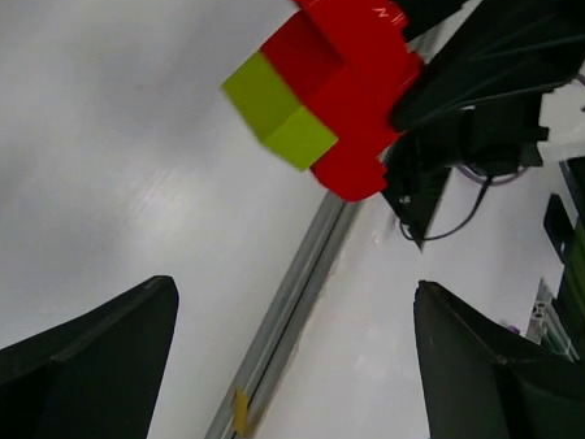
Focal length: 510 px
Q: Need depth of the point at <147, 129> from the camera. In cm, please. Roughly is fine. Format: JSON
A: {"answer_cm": 36}
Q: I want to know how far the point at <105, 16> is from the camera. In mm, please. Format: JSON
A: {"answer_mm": 338}
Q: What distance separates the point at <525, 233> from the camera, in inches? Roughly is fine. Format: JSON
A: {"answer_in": 33}
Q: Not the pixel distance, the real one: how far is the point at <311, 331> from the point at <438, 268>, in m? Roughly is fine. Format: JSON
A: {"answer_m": 0.24}
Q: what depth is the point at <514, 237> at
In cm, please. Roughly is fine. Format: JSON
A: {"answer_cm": 81}
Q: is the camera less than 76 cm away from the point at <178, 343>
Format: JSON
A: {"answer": true}
